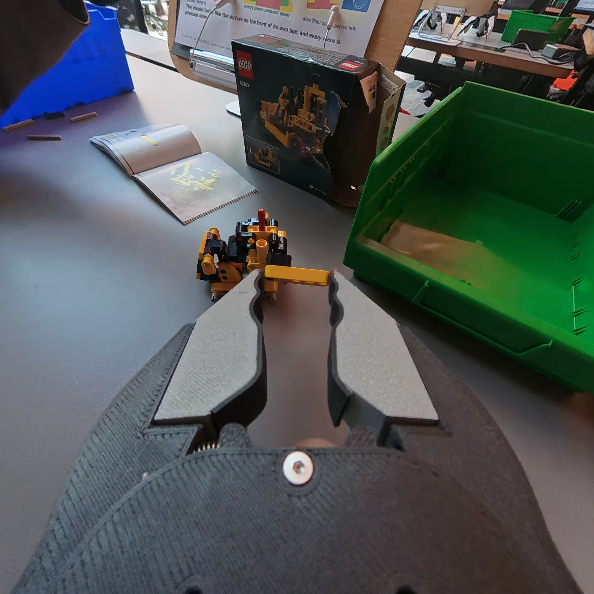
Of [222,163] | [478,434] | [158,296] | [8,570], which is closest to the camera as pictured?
[478,434]

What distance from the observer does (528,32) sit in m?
1.153

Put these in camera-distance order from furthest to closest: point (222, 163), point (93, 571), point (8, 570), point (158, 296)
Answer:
1. point (222, 163)
2. point (158, 296)
3. point (8, 570)
4. point (93, 571)

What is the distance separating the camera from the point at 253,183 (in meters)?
0.320

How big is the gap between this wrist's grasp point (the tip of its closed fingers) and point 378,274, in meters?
0.076

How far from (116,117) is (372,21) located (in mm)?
396

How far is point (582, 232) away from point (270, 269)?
37.4 centimetres

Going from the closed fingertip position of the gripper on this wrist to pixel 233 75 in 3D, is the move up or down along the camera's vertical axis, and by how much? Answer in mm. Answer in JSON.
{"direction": "up", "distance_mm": 279}

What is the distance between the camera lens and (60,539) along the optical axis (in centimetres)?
4.4

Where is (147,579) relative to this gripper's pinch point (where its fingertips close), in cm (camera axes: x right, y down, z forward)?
(-2.2, 5.6, -11.6)

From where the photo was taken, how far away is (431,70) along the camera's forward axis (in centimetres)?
132.6

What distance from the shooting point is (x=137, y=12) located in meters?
1.128

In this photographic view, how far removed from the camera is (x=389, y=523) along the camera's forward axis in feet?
0.140

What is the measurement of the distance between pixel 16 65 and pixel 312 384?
0.403m

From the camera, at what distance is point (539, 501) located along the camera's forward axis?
14.4 cm

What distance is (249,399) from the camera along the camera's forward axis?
7.0 cm

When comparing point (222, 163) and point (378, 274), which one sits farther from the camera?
point (222, 163)

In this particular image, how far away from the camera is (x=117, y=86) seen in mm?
444

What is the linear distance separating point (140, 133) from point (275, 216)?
0.230 metres

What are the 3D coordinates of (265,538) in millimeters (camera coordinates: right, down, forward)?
(-5, 40, 41)

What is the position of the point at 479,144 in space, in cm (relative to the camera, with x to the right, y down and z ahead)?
(23.8, -19.8, 32.5)

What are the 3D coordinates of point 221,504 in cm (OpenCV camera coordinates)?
(-1.4, 3.7, 4.5)

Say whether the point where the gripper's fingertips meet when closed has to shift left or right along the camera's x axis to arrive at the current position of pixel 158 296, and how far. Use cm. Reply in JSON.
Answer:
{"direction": "left", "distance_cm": 11.4}

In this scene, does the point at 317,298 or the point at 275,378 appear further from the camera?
the point at 317,298

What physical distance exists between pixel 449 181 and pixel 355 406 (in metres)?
0.406

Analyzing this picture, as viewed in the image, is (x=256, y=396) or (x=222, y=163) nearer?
(x=256, y=396)

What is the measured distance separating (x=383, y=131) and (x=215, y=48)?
0.301m
